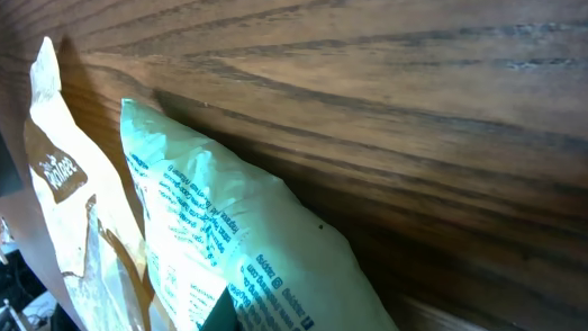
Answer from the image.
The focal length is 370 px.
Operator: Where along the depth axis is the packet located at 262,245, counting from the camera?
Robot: Around 81 millimeters.
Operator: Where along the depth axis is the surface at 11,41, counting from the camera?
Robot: Around 225 millimeters.
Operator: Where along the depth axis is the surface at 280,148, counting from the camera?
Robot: Around 99 millimeters.
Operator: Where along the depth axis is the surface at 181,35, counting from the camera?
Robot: Around 110 millimeters.
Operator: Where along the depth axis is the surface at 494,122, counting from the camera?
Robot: Around 62 millimeters.
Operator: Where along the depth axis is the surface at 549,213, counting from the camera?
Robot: Around 62 millimeters.
